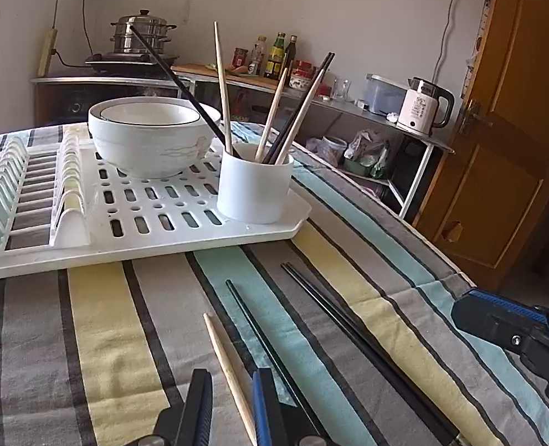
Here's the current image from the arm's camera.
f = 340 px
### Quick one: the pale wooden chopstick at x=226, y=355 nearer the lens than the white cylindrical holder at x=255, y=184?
Yes.

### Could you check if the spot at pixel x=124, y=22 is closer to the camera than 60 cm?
No.

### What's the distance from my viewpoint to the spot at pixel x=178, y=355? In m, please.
About 0.187 m from the camera.

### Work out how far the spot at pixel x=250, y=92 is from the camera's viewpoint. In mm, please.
I'd estimate 1598 mm.

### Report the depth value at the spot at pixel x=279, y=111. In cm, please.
160.7 cm, roughly.

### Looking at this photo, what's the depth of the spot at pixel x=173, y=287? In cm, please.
Close to 23.8 cm.

